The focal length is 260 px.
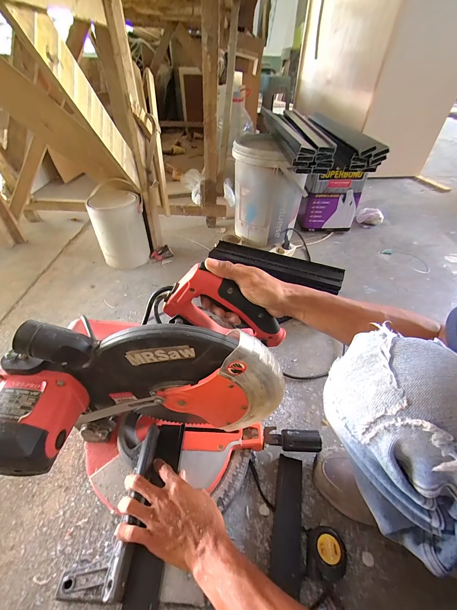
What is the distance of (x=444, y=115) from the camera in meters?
1.740

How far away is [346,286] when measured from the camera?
91.3 centimetres

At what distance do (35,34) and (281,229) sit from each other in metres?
0.852

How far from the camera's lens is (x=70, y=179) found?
60.04 inches

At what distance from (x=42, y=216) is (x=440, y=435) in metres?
1.537

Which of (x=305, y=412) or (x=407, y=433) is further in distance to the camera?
(x=305, y=412)

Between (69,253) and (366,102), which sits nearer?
(69,253)

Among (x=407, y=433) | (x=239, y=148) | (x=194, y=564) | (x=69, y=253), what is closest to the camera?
(x=407, y=433)

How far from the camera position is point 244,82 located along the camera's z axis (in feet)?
5.929

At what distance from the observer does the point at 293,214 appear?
1044 millimetres

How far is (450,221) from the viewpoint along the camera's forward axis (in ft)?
4.044

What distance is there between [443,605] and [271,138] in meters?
1.277

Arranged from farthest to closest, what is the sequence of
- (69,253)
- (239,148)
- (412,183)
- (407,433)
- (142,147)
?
(412,183), (69,253), (239,148), (142,147), (407,433)

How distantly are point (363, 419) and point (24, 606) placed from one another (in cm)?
55.7

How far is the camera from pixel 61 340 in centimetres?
31.6

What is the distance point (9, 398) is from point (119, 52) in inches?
31.97

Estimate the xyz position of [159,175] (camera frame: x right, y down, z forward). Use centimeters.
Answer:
(-22.8, -43.0, 85.6)

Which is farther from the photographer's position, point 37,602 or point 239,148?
point 239,148

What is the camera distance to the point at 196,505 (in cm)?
35.0

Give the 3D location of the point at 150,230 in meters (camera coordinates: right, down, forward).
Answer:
(-0.295, -0.281, 0.977)

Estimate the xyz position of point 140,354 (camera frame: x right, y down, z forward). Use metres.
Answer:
(-0.110, 0.061, 0.320)

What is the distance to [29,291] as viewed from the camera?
86.5 centimetres

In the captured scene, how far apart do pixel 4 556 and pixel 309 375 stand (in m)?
0.652
